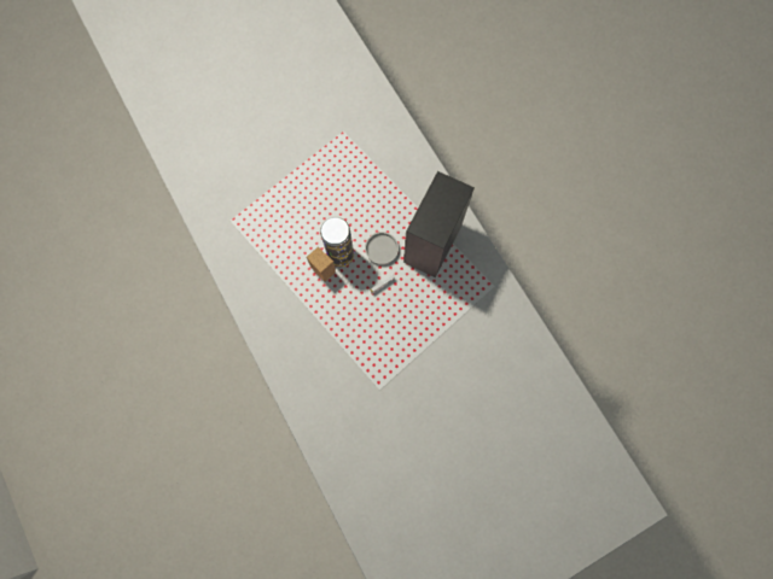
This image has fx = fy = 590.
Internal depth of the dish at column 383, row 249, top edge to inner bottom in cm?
1.0
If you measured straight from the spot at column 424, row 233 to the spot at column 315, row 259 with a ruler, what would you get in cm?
22.0
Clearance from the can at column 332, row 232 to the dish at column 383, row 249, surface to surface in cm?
2.1
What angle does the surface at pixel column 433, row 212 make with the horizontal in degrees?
0
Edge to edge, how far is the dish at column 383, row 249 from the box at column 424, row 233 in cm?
1.6
